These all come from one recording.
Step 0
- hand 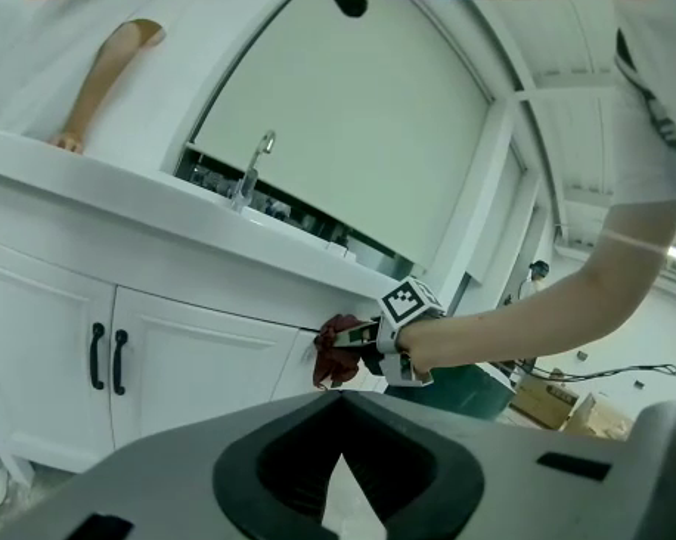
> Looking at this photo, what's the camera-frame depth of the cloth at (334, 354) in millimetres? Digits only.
391
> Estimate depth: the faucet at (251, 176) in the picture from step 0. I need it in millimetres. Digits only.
570
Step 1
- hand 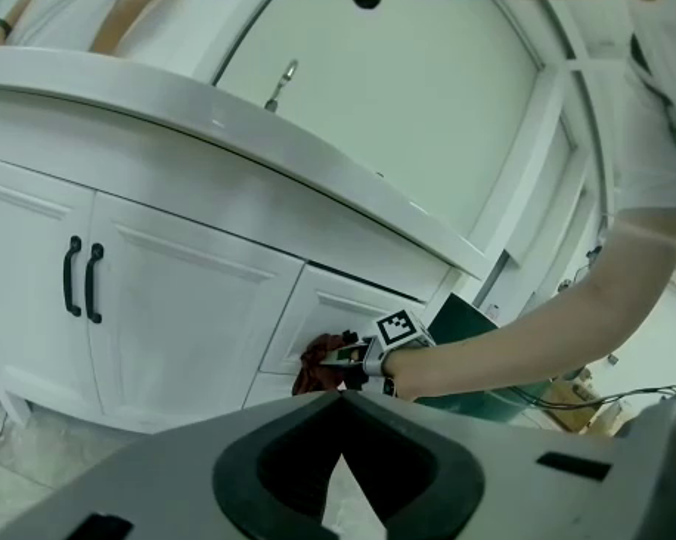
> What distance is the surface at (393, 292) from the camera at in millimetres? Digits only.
419
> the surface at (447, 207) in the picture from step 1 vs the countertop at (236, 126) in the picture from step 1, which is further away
surface at (447, 207) in the picture from step 1
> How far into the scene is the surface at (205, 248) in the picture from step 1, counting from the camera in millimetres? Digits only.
267
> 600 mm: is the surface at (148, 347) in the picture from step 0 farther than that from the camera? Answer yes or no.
No
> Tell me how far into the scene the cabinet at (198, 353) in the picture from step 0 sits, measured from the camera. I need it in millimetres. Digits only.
309
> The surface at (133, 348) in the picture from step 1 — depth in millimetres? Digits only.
266
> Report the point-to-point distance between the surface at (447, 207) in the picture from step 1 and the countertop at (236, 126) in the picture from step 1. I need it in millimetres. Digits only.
1264
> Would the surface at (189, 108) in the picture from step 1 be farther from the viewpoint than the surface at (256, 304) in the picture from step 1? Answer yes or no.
No
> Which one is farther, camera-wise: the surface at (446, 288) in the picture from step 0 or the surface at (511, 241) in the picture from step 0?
surface at (511, 241) in the picture from step 0
